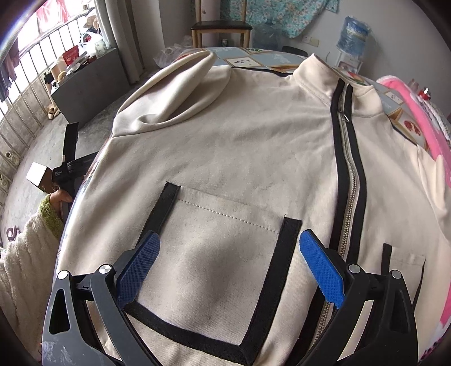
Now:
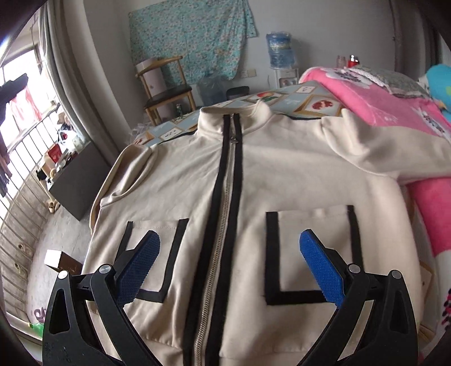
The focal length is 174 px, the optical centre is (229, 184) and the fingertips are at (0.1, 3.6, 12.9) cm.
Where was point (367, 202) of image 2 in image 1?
[432, 260]
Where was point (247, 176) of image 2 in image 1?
[369, 179]
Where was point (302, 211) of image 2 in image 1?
[404, 252]
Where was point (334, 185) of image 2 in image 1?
[422, 230]
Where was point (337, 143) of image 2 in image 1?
[427, 185]
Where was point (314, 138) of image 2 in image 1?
[410, 164]
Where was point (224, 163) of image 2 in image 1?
[339, 143]
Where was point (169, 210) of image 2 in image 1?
[262, 188]
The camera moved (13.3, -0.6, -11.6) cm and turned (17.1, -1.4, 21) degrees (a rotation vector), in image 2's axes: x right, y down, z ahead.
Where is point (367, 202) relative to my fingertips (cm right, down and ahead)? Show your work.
Same point in image 1: (432, 260)
Lens distortion: too large to triangulate
Estimated depth ≈ 17.5 cm
Right of the camera ≈ 18.2 cm
Down from the camera ≈ 2.4 cm
From the fingertips = (right, down, depth) − fingertips = (18.2, 2.4, 17.5) − (0.1, 3.6, 12.9) = (18.1, -1.2, 4.6) cm
Between the fingers? no
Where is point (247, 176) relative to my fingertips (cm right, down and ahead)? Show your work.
Same point in image 1: (369, 179)
Lens distortion: too large to triangulate
Estimated depth ≈ 27.0 cm
Right of the camera = (x − centre x) × depth / focal length = (247 − 229) × 27.0 / 174 = 2.8 cm
Down from the camera = (y − centre y) × depth / focal length = (176 − 184) × 27.0 / 174 = -1.2 cm
From the fingertips = (right, down, depth) − fingertips = (2.8, -1.2, 27.0) − (0.1, 3.6, 12.9) = (2.7, -4.8, 14.1) cm
Between the fingers? no
